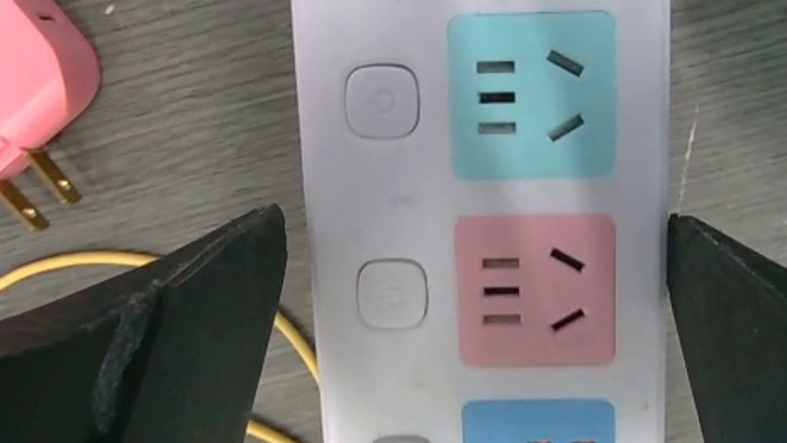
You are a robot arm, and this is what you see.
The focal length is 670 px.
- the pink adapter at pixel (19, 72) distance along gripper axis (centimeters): 3.0
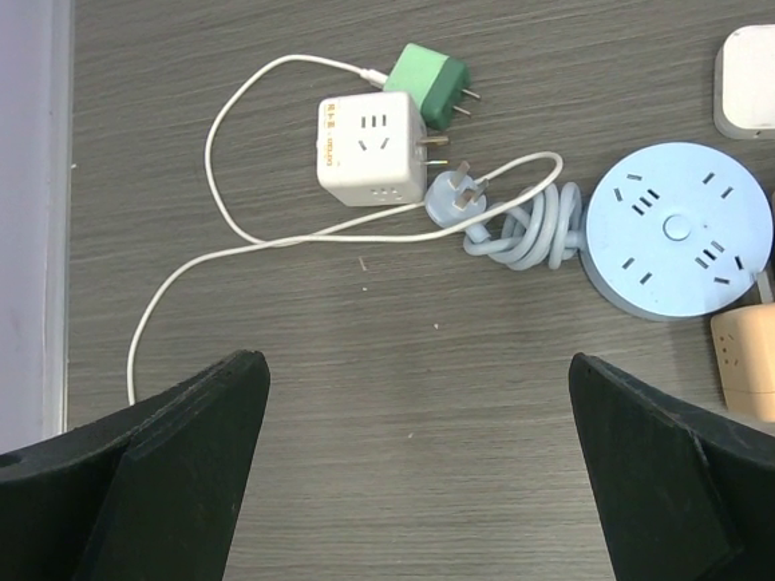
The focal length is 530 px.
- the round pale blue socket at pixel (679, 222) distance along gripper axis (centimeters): 13.6
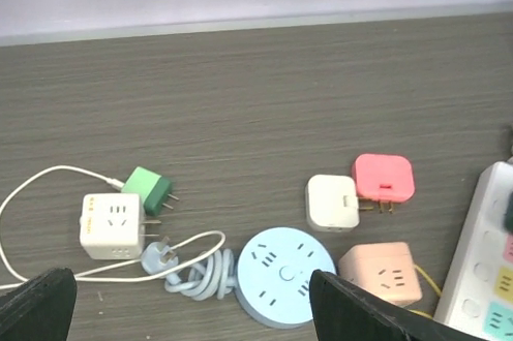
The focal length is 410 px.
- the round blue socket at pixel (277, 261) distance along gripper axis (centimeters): 15.4
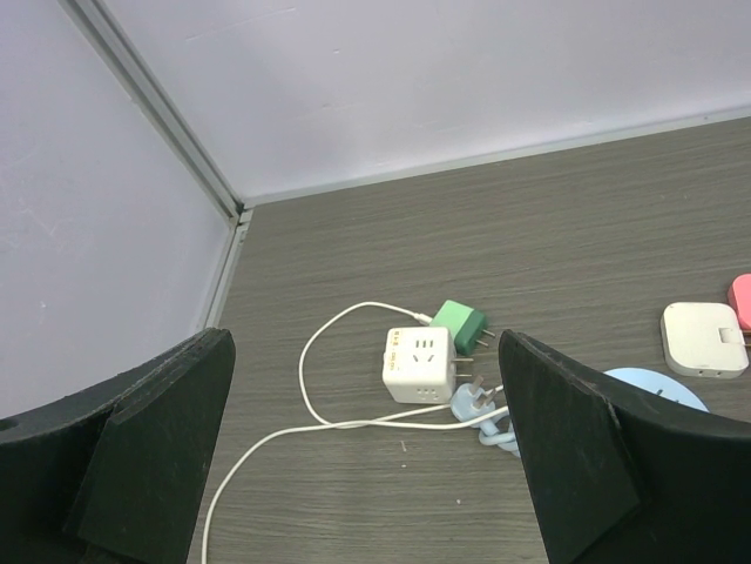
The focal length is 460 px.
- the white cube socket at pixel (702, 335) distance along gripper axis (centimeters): 12.9
